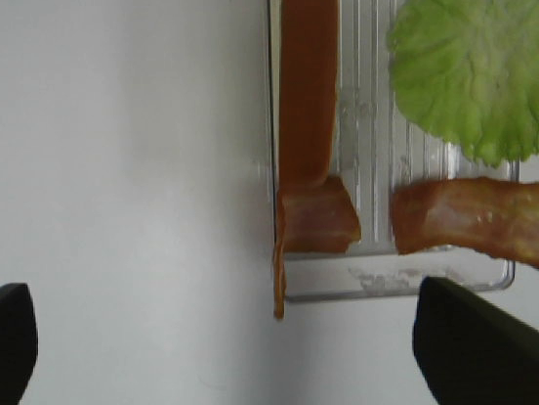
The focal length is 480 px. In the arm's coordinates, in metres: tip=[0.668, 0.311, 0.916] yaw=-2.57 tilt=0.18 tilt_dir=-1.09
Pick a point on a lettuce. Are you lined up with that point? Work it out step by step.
Lettuce: at (471, 63)
Spot straight below the gripper: (214, 183)
Offset right in the image ≈ 0.143 m
Offset up in the image ≈ 0.076 m
Image right, in the arm's axes = (cos(yaw), sin(yaw)) = (cos(-2.57), sin(-2.57)) = (-0.841, -0.541)
Image up, in the arm's axes = (-sin(yaw), cos(yaw)) = (0.541, -0.841)
Move = offset right × image right + offset up × image up = 0.143 × (-0.841, -0.541) + 0.076 × (0.541, -0.841) = (-0.079, -0.141) m
Target = tip + move = (0.668, 0.311) + (-0.079, -0.141) = (0.589, 0.170) m
Distance to move = √((-0.079)² + (-0.141)²) = 0.162 m
Lined up (within 0.02 m)? 0.162 ≥ 0.02, so no
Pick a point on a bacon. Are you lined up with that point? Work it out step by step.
Bacon: at (319, 227)
Spot straight below the gripper: (214, 183)
Offset right in the image ≈ 0.068 m
Offset up in the image ≈ -0.026 m
Image right, in the arm's axes = (cos(yaw), sin(yaw)) = (cos(-2.57), sin(-2.57)) = (-0.841, -0.541)
Image up, in the arm's axes = (-sin(yaw), cos(yaw)) = (0.541, -0.841)
Move = offset right × image right + offset up × image up = 0.068 × (-0.841, -0.541) + (-0.026) × (0.541, -0.841) = (-0.071, -0.015) m
Target = tip + move = (0.668, 0.311) + (-0.071, -0.015) = (0.597, 0.296) m
Distance to move = √((-0.071)² + (-0.015)²) = 0.073 m
Lined up (within 0.02 m)? 0.073 ≥ 0.02, so no
